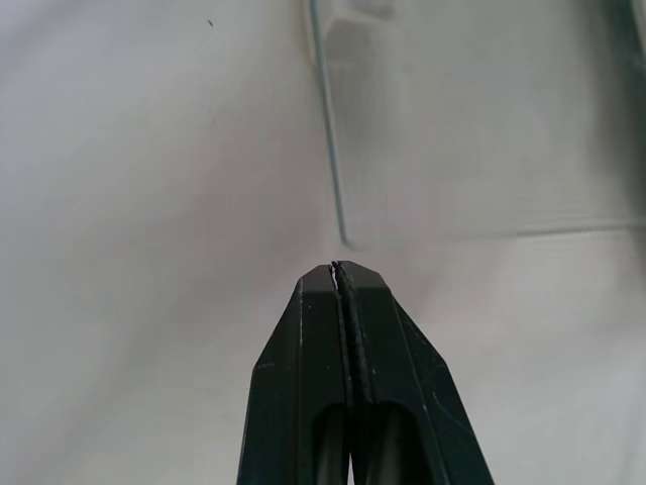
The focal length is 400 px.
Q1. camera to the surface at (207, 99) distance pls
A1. 12.9cm

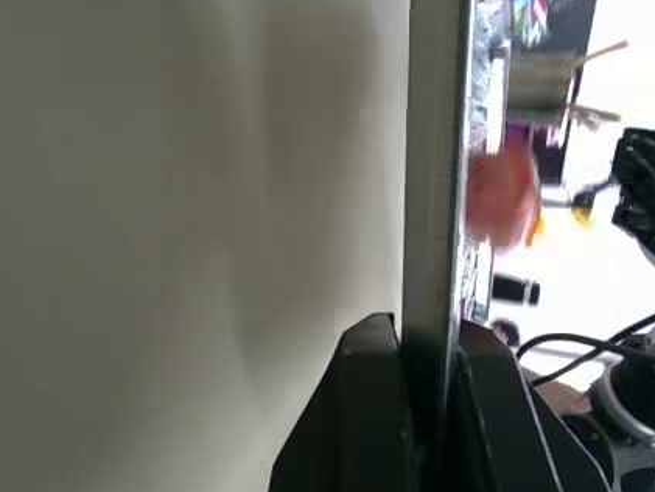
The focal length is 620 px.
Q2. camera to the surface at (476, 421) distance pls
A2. 6.5cm

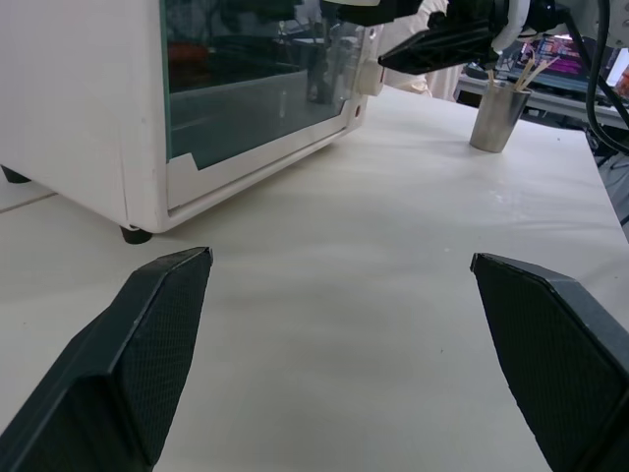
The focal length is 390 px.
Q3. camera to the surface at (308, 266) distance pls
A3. 26.4cm

